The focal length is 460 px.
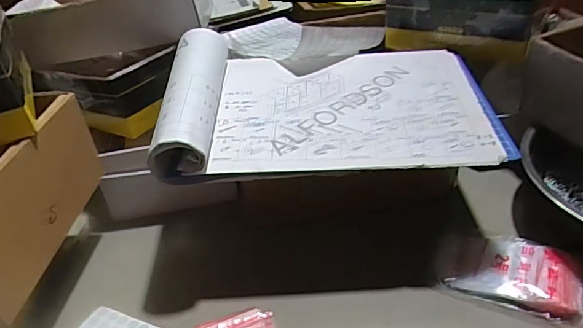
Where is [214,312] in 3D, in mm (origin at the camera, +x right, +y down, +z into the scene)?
(-74, 142, 445)

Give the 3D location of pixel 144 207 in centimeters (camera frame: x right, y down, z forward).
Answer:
(-17.7, 5.3, 56.0)

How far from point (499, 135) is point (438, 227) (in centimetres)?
11.9

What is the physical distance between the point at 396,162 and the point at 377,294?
0.433 feet

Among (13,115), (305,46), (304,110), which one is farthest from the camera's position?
(305,46)

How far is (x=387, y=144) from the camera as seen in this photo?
44.0cm

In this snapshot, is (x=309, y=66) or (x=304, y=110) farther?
(x=309, y=66)

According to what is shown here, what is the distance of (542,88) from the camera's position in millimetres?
534

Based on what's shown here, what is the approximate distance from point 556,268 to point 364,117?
0.756ft

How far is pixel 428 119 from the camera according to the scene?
471 millimetres

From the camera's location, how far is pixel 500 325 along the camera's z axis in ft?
1.344

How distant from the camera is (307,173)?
421 millimetres

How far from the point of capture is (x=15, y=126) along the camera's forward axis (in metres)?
0.388

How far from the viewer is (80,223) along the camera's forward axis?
22.70 inches

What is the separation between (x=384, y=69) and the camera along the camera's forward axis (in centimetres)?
55.9

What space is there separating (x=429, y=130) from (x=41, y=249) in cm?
37.4

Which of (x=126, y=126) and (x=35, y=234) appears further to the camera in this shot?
(x=126, y=126)

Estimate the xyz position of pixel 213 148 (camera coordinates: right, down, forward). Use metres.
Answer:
(-0.074, -0.014, 0.440)

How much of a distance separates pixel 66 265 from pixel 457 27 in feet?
1.765

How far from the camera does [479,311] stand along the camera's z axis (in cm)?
42.0

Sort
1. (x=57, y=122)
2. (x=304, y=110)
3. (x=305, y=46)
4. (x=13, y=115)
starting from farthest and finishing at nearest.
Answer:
(x=305, y=46) → (x=304, y=110) → (x=57, y=122) → (x=13, y=115)

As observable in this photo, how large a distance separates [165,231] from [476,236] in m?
0.352
